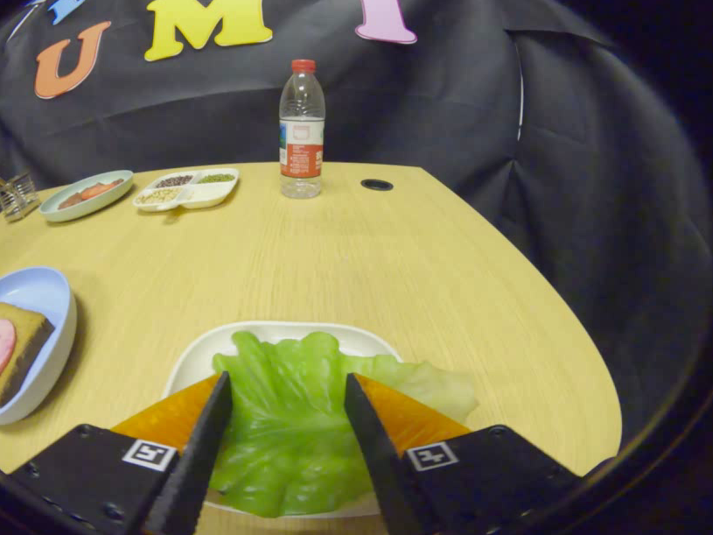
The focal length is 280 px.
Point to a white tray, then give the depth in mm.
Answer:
[275,333], 171 mm

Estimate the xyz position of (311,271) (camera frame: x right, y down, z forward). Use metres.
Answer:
(-0.040, 0.005, 0.250)

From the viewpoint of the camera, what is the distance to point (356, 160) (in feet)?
2.41

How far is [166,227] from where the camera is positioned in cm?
29.8

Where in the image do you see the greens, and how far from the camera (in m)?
(283, 414), 0.122 m

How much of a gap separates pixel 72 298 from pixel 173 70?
732 millimetres

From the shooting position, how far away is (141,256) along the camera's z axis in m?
0.24

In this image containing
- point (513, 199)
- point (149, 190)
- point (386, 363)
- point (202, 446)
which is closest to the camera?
point (202, 446)

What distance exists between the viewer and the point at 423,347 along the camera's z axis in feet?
0.62

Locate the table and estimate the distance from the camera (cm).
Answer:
(345, 256), 27.7 cm

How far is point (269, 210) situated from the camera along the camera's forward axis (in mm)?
357

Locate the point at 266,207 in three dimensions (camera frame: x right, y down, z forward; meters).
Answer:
(-0.121, -0.096, 0.364)

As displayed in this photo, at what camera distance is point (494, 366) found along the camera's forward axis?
0.579 ft

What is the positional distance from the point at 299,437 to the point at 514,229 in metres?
0.87

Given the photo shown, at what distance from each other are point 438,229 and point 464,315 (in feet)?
0.55

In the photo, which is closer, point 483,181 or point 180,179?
point 180,179

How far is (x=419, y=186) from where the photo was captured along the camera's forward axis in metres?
0.51

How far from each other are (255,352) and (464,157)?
833 mm

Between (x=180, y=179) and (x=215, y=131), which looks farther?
(x=215, y=131)

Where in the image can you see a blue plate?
(30, 287)

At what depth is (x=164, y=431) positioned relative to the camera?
0.07 meters
